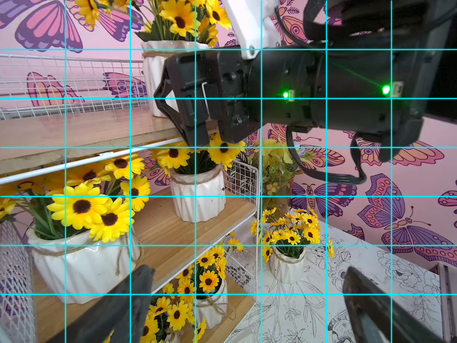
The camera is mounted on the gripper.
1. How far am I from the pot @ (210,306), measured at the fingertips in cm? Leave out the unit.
35.2
